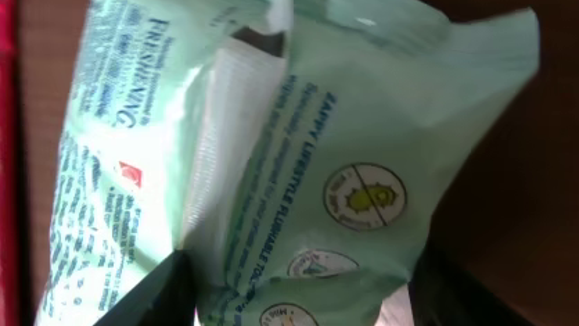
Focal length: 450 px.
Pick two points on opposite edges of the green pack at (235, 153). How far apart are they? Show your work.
True size ≈ 7.6 cm
Opposite edges: (64, 126), (447, 187)
Size in pixels = sqrt((447 - 64)^2 + (187 - 126)^2) = 388 px
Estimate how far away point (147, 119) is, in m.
0.084
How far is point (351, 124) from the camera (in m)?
0.077
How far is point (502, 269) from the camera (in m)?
0.093
